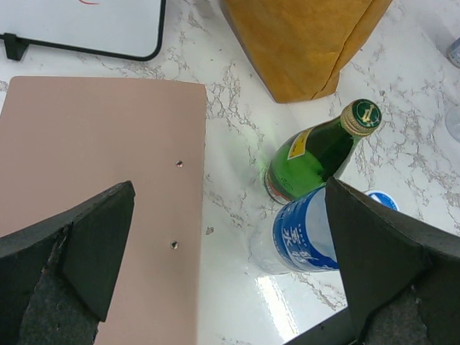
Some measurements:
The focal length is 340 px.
Query: How far must the fingertips go to be at the green bottle?
a. 3.7 cm b. 10.3 cm c. 6.2 cm d. 17.2 cm
Result: d
Query: Does the canvas bag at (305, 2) lie closer than 20 cm to the tips of the claw?
a. No b. Yes
Result: a
